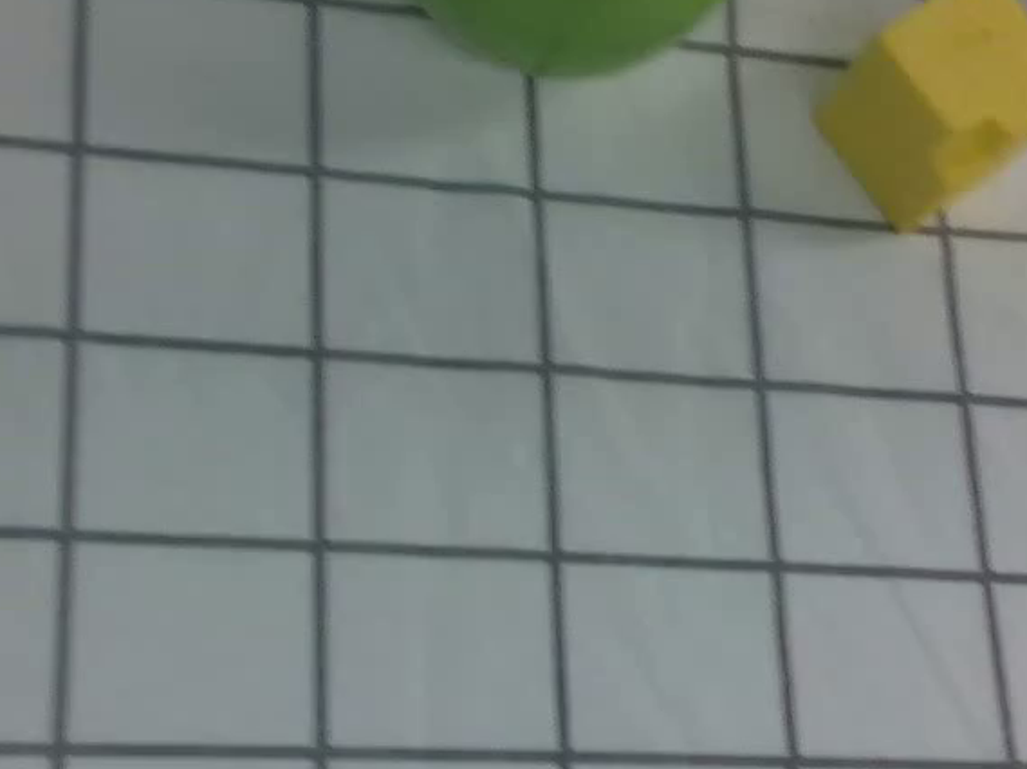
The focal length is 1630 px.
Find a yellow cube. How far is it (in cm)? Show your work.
Position in the image: (955, 89)
Edges: (889, 25), (997, 168)
Apparent span = sqrt((997 - 889)**2 + (168 - 25)**2) = 179 px
Real span ~ 3.8 cm
Depth = focal length * real span / apparent span = 1630 * 3.8 / 179 = 34.6 cm
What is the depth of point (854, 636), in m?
0.335
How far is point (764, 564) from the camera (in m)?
0.335
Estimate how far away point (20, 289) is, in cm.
31.7
